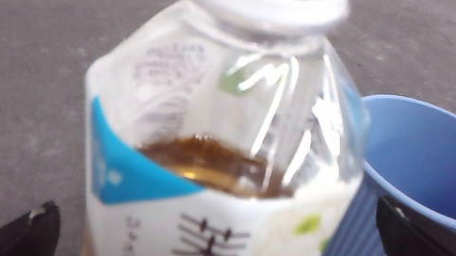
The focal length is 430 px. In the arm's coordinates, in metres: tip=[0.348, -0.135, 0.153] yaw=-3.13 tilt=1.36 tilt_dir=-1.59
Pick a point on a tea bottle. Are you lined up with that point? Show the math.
Tea bottle: at (223, 165)
Going straight down, the gripper lands at: (223, 211)
Offset right in the image ≈ -0.005 m
Offset up in the image ≈ -0.020 m (measured parallel to the ground, though from here the point appears above the landing spot)
Image right, in the arm's axes = (cos(yaw), sin(yaw)) = (cos(-3.13), sin(-3.13)) = (-1.000, -0.012)
Image up, in the arm's axes = (-sin(yaw), cos(yaw)) = (0.012, -1.000)
Move = offset right · image right + offset up · image up = -0.005 · (-1.000, -0.012) + (-0.020) · (0.012, -1.000) = (0.005, 0.020) m
Goal = tip + move = (0.348, -0.135) + (0.005, 0.020) = (0.353, -0.115) m
Distance to move = √(0.005² + 0.020²) = 0.021 m
Lined up (within 0.02 m)? 0.021 ≥ 0.02, so no
